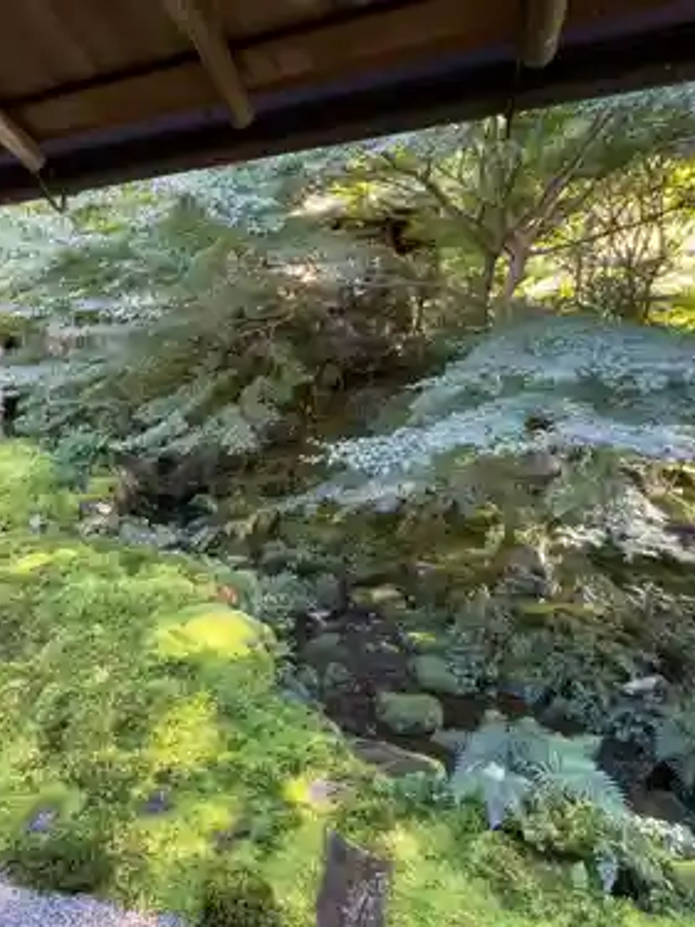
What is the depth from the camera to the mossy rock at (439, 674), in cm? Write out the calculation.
Edges: (411, 664), (474, 689)
Actual size across the view: about 39.1 cm
Size in the image = sqrt((474 - 411)^2 + (689 - 664)^2) = 68 px
Focal length: about 720 px
Depth = focal length * actual size / size in the image = 720 * 39.1 / 68 = 414.0 cm
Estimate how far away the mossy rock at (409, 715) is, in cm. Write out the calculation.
Edges: (375, 711), (443, 715)
Actual size across the view: about 35.6 cm
Size in the image = sqrt((443 - 375)^2 + (715 - 711)^2) = 68 px
Depth = focal length * actual size / size in the image = 720 * 35.6 / 68 = 376.9 cm
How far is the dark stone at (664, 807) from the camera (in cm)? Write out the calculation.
Edges: (631, 800), (690, 815)
Actual size across the view: about 28.1 cm
Size in the image = sqrt((690 - 631)^2 + (815 - 800)^2) = 61 px
Depth = focal length * actual size / size in the image = 720 * 28.1 / 61 = 331.7 cm
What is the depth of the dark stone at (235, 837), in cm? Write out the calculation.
Edges: (214, 846), (251, 826)
Actual size across the view: about 15.3 cm
Size in the image = sqrt((251 - 214)^2 + (846 - 826)^2) = 42 px
Depth = focal length * actual size / size in the image = 720 * 15.3 / 42 = 262.3 cm
